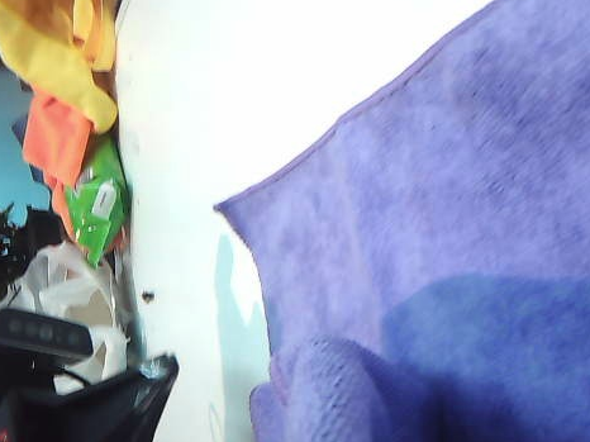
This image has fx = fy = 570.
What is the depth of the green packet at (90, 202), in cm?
74.8
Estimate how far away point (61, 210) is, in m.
0.803
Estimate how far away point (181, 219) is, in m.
0.525
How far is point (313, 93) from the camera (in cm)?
27.5
